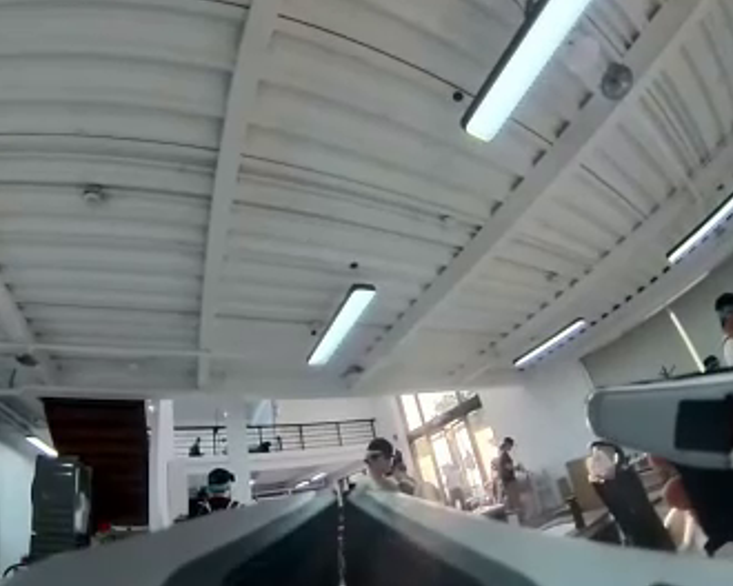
Q1. Tell me which of the point at <443, 460> and the point at <276, 145> is more distant from the lens.
A1. the point at <443, 460>

Q2. Please report the distance between the lens and the point at <134, 271>. A rough figure will do.
A2. about 7 feet

Q3. The point at <89, 172> — depth? A rough figure will do.
A3. about 5 feet

Q4. Which is the far one, the point at <589, 238> or the point at <472, 174>?
A4. the point at <589, 238>

Q5. Report the point-to-point distance between the point at <589, 238> and the point at <134, 271>. A rough figure will do.
A5. about 13 feet

Q6. Compute the depth of the point at <558, 433> in camera coordinates. A rough figure will do.
A6. about 16 feet

